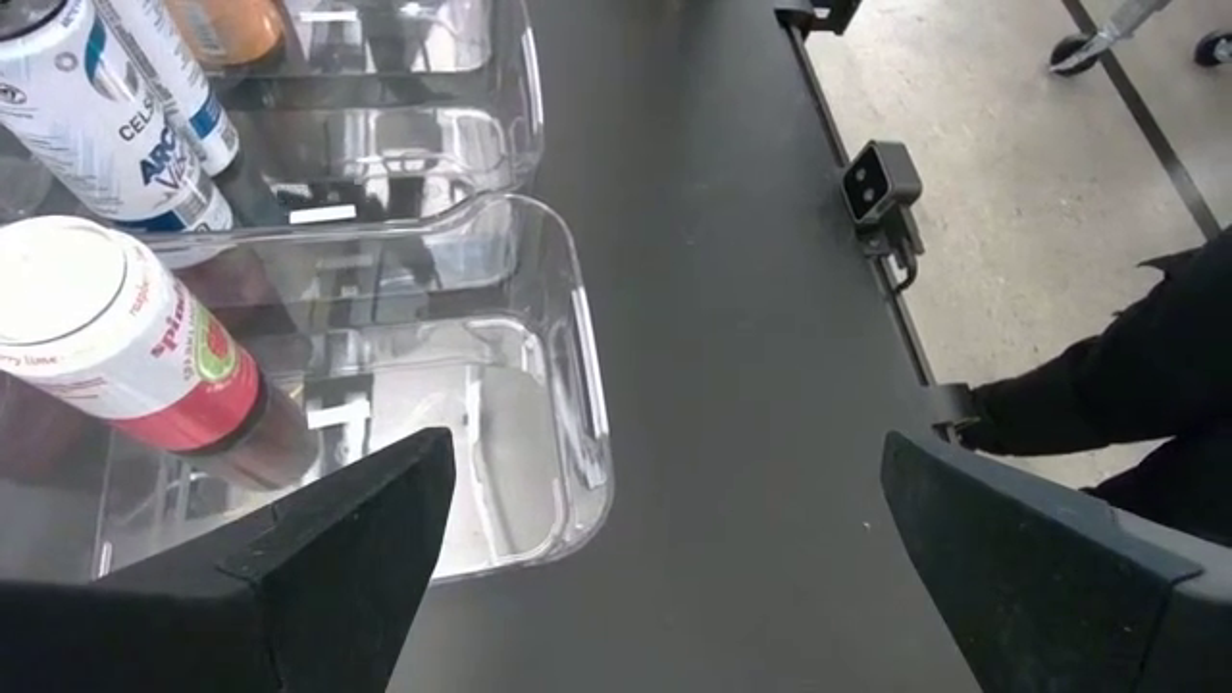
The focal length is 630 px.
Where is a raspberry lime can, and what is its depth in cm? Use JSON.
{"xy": [112, 343], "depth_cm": 22.8}
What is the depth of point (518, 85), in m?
0.356
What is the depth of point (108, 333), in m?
0.225
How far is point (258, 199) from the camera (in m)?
0.387
